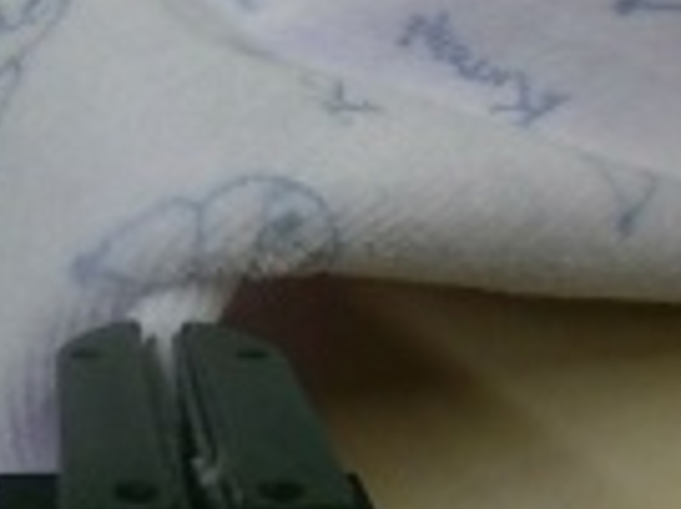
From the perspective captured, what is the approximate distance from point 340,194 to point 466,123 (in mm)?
30

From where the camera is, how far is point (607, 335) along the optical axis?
18.4cm

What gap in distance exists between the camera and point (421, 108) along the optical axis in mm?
167

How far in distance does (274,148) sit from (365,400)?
0.050 metres

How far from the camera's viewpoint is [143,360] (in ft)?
0.367

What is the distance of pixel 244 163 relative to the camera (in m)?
0.144

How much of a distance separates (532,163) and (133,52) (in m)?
0.059

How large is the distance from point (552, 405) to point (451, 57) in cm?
5.8

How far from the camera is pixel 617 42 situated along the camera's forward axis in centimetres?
18.6

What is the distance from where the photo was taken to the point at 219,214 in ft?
0.447

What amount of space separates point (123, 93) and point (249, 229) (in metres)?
0.039

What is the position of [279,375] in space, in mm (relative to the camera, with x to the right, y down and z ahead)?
(-6, 11, 102)

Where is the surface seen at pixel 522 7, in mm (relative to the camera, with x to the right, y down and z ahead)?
(27, -39, 189)

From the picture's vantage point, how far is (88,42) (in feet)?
0.547

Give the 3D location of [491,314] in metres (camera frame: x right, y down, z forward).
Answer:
(0.023, 0.010, 0.187)

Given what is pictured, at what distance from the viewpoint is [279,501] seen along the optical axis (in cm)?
7.9

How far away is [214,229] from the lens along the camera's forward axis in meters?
0.135
